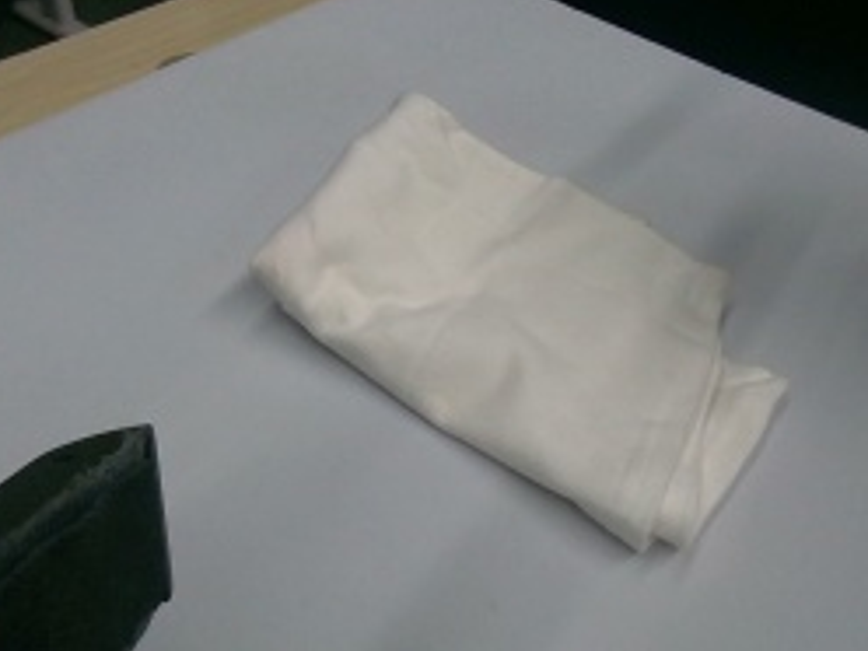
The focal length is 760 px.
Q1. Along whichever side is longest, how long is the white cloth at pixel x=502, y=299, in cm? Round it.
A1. 21 cm.

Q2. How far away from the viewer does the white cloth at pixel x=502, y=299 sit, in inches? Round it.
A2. 13 in.

